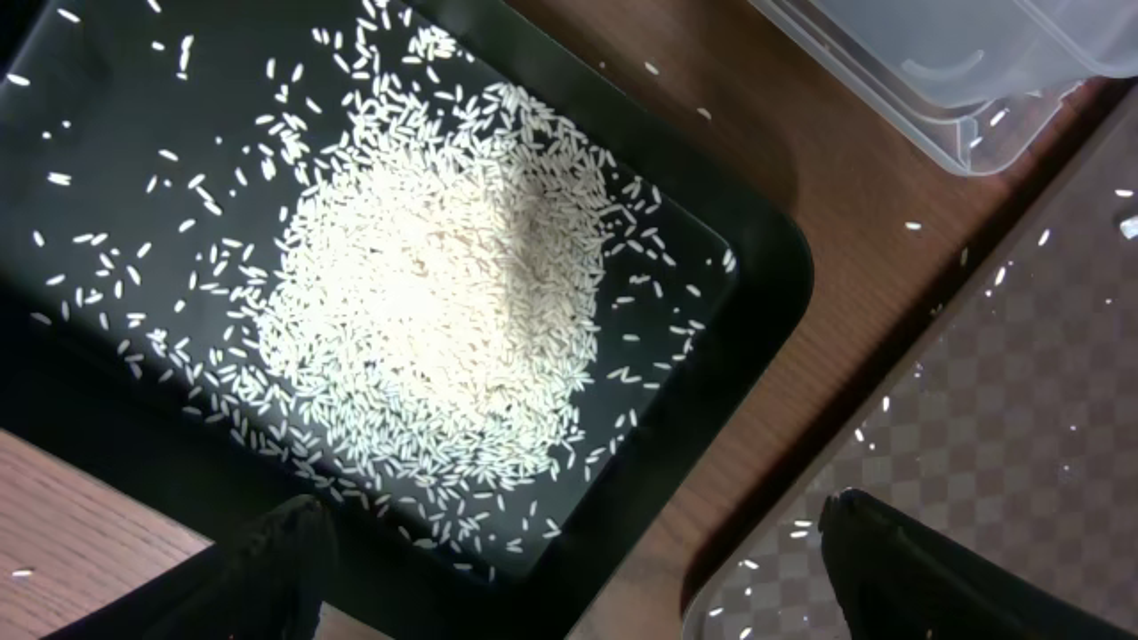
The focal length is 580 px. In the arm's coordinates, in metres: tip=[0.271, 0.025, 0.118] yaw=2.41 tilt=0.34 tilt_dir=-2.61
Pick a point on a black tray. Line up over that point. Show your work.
Black tray: at (104, 420)
Where the gripper would land: (536, 368)
Offset right in the image ≈ -0.147 m
Offset up in the image ≈ -0.015 m
Image right, in the arm's axes = (cos(yaw), sin(yaw)) = (cos(2.41), sin(2.41)) = (-0.744, 0.668)
Image up, in the arm's axes = (-sin(yaw), cos(yaw)) = (-0.668, -0.744)
Move = offset right * image right + offset up * image up = -0.147 * (-0.744, 0.668) + (-0.015) * (-0.668, -0.744) = (0.119, -0.087) m
Target = tip + move = (0.271, 0.025) + (0.119, -0.087) = (0.390, -0.062) m
Length of the move = sqrt(0.119^2 + (-0.087)^2) = 0.147 m
Lined up before moving (within 0.02 m)? 0.147 >= 0.02, so no
